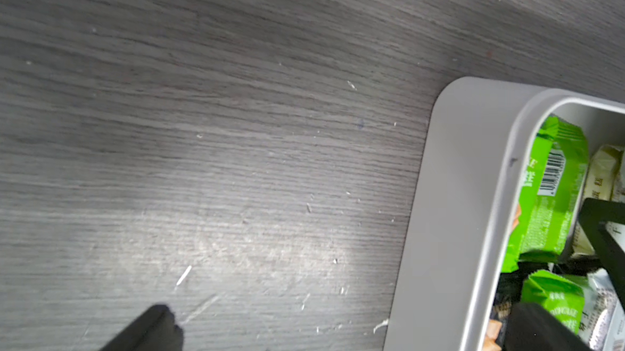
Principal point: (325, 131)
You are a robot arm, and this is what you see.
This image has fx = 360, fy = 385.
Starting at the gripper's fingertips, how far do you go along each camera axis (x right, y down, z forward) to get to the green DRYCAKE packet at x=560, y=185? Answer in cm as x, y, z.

(12.9, -2.0, 10.7)

